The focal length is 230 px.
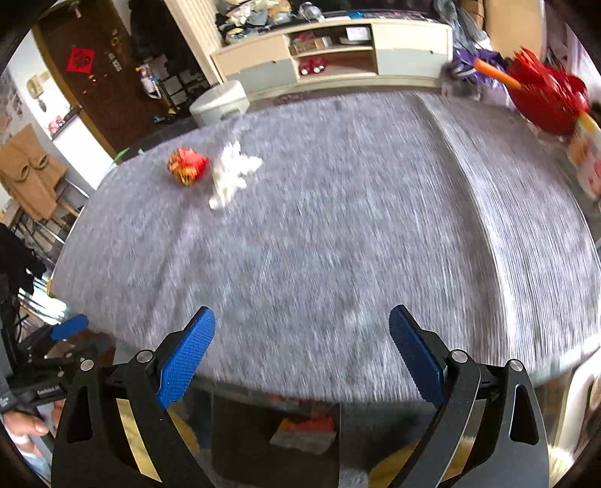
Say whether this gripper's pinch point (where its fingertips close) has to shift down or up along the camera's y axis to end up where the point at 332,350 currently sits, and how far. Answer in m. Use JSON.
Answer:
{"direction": "down", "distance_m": 0.032}

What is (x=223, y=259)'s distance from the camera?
0.671 ft

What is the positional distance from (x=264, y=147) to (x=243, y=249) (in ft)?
0.513

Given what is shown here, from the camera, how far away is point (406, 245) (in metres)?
0.168

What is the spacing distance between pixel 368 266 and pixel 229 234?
13.4cm

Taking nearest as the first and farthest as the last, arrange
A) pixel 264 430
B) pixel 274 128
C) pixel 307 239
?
pixel 307 239, pixel 274 128, pixel 264 430

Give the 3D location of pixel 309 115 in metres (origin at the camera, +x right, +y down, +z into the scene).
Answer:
(0.014, -0.196, 0.306)

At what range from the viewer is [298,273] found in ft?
0.590

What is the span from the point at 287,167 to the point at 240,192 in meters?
0.060

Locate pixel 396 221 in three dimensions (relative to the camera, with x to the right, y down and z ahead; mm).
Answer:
(81, -21, 181)

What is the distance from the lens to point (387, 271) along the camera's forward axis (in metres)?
0.162

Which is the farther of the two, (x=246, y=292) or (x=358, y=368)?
(x=246, y=292)

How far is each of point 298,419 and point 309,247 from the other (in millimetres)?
423

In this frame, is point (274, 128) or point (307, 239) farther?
point (274, 128)

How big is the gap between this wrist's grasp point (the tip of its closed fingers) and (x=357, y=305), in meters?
0.047

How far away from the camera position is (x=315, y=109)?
31.3 cm

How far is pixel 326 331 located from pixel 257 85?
1594 mm

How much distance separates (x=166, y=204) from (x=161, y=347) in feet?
0.870

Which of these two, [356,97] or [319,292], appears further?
[356,97]

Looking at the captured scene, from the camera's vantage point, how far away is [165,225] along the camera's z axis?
258 millimetres

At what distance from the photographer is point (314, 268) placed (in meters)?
0.179

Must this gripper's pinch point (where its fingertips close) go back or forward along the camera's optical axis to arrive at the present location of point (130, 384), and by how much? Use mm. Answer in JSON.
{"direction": "back", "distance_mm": 80}

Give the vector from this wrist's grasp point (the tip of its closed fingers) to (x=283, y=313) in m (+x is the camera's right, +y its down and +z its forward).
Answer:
(-0.013, 0.012, 0.036)

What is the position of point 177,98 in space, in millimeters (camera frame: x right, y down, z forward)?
(-1145, -1392, 1607)

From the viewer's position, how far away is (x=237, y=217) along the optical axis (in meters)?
0.229

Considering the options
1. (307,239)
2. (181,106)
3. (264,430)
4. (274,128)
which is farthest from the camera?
(181,106)

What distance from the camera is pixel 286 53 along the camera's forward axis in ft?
3.408
